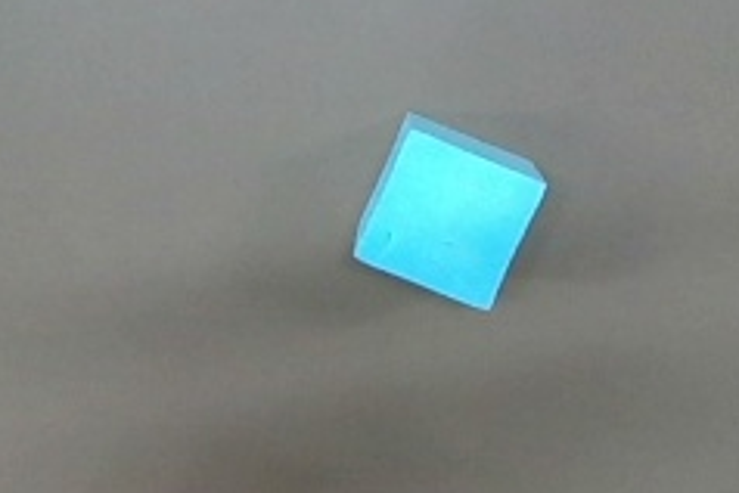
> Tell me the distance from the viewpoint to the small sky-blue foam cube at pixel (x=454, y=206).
approximately 0.492 metres
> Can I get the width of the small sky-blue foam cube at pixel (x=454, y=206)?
approximately 0.062 metres
